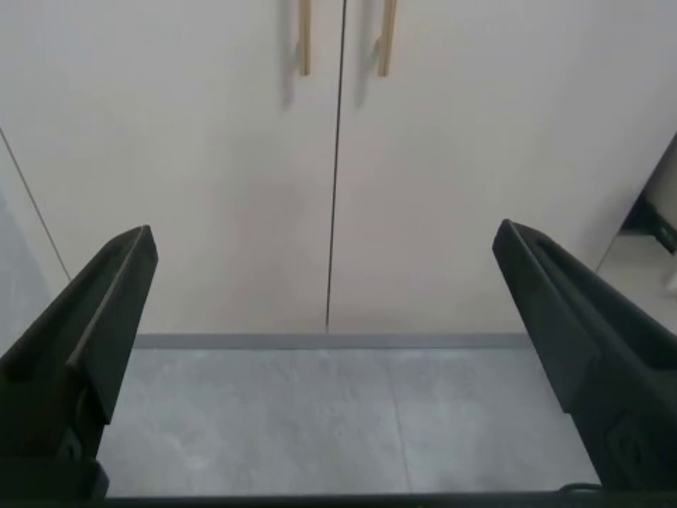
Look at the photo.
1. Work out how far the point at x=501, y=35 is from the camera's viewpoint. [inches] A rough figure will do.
Around 19 in.
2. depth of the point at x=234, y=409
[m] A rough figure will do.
0.81 m from the camera.
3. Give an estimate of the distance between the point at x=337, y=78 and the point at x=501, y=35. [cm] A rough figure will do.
Just about 17 cm.
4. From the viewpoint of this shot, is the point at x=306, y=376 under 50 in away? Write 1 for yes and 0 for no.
1
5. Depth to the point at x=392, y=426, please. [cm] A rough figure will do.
Somewhere near 82 cm.
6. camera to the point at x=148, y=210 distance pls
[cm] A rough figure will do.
59 cm or so.
